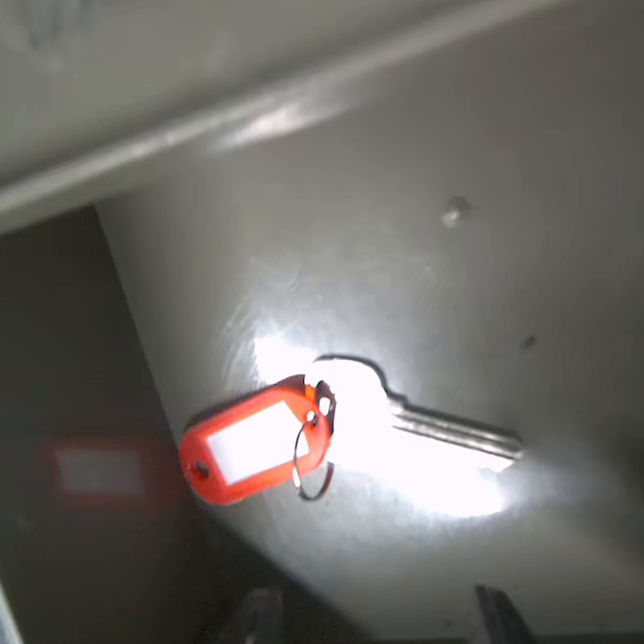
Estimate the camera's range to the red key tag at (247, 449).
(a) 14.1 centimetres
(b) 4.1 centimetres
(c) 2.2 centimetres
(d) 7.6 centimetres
(a)
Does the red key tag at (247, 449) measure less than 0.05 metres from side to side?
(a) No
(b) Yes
(b)
